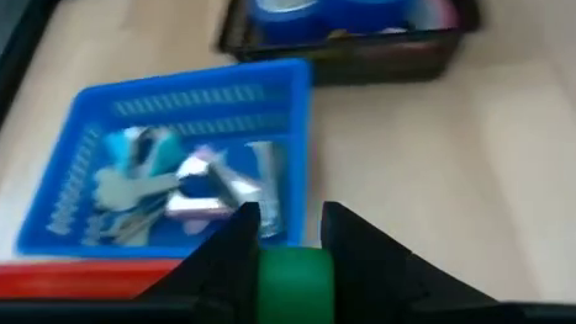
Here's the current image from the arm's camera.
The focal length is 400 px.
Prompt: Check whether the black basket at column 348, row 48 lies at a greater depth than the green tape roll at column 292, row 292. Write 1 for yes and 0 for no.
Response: 1

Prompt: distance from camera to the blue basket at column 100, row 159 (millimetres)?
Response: It's roughly 254mm from the lens.

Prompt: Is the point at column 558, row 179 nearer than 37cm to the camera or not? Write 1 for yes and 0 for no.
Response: 1

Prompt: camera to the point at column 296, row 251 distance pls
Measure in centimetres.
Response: Estimated at 9.1cm.

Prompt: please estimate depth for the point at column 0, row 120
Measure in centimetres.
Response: Roughly 33.8cm.

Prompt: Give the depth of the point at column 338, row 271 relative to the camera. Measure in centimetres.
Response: Roughly 9.1cm from the viewpoint.

